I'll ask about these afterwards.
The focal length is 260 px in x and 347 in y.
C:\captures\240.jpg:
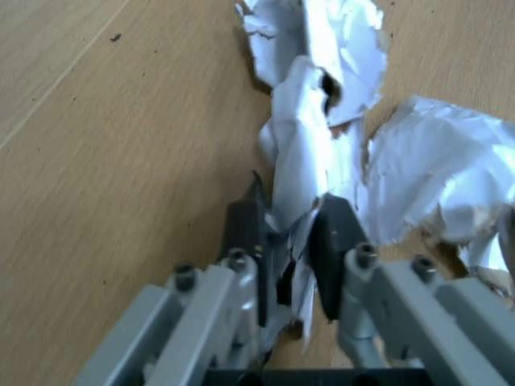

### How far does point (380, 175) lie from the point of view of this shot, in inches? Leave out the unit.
5

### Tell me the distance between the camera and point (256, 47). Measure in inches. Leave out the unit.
6

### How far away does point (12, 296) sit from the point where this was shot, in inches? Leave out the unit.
5

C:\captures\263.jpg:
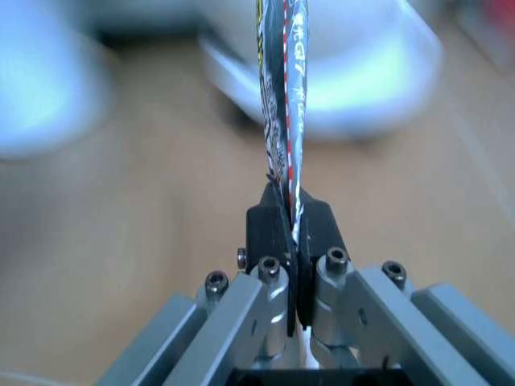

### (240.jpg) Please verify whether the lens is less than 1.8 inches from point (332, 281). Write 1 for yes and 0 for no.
0

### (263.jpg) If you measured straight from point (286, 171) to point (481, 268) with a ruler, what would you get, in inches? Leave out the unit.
14

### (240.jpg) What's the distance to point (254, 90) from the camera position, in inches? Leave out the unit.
6

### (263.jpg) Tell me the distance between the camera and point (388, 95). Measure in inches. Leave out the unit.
15

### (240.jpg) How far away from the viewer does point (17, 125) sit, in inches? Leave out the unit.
6

